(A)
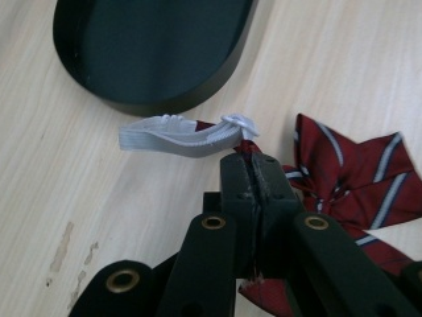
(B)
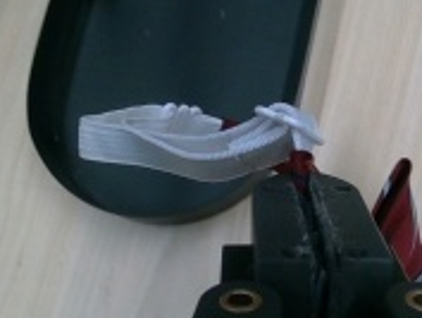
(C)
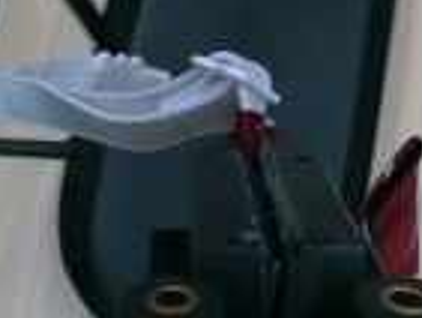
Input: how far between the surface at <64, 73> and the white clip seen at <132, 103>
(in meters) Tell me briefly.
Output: About 0.021 metres apart.
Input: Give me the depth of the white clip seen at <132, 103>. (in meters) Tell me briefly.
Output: I'd estimate 0.154 metres.
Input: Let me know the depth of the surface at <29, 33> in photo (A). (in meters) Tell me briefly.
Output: Looks like 0.270 metres.
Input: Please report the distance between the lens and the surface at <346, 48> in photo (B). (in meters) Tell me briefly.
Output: Maybe 0.298 metres.
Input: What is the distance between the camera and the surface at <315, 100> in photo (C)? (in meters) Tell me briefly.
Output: It's about 0.358 metres away.
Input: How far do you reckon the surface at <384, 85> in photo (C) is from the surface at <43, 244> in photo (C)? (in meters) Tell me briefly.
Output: Just about 0.208 metres.
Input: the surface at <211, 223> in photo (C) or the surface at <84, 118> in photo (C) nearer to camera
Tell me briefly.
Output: The surface at <211, 223> in photo (C) sits closer.
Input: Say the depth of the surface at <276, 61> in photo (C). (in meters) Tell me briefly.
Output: About 0.367 metres from the camera.
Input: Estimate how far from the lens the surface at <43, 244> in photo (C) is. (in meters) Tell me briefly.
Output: It's about 0.362 metres away.
